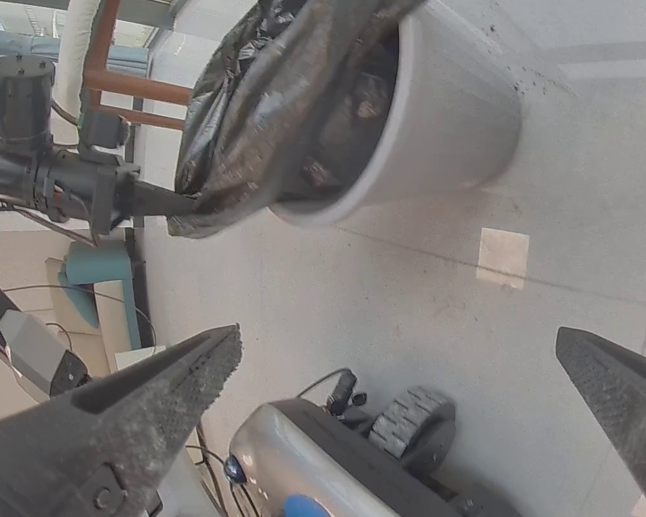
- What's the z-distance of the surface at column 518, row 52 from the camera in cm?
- The surface at column 518, row 52 sits about 29.2 centimetres away.
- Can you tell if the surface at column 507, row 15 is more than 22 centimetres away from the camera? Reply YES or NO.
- YES.
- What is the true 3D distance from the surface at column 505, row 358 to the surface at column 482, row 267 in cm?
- Looks like 12.5 centimetres.
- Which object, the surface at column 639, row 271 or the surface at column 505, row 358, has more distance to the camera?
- That would be the surface at column 505, row 358.
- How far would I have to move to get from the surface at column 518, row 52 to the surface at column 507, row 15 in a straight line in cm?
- The distance is about 5.5 centimetres.
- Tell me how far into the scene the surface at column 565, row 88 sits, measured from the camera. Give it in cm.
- 26.0 centimetres.
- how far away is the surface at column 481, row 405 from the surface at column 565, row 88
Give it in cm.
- That's roughly 43.1 centimetres.
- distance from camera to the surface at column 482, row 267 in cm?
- About 39.3 centimetres.
